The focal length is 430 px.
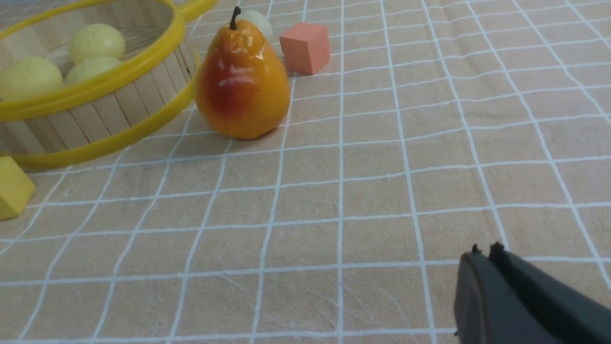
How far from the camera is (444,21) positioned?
1.558 ft

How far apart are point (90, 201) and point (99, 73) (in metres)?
0.112

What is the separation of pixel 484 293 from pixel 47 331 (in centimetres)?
27.1

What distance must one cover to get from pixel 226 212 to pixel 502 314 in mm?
248

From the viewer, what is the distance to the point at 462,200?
28.5 centimetres

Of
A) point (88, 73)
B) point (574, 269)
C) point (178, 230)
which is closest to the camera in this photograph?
point (574, 269)

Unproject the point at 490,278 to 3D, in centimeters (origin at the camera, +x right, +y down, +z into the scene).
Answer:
(3.9, 2.2, 9.5)

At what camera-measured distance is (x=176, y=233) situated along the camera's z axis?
0.304m

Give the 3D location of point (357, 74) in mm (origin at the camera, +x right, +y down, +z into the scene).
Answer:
(42, -103, 423)

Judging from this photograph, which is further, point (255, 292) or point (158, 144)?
point (158, 144)

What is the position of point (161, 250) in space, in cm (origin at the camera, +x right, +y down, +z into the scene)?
(-10.4, 4.8, 29.5)

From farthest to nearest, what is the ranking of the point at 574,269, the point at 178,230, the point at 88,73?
1. the point at 88,73
2. the point at 178,230
3. the point at 574,269

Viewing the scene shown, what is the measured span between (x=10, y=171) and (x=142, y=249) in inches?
5.46

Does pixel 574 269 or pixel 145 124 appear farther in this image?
pixel 145 124

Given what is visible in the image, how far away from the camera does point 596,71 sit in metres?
0.367

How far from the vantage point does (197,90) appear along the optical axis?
0.341 metres

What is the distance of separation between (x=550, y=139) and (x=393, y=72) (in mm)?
156

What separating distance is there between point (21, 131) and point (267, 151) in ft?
0.669

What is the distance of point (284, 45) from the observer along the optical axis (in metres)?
0.431

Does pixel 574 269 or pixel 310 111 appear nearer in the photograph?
pixel 574 269

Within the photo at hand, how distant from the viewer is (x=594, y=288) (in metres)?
0.228

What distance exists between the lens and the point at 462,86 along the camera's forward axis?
0.382 metres

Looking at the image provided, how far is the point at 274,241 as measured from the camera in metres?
0.285
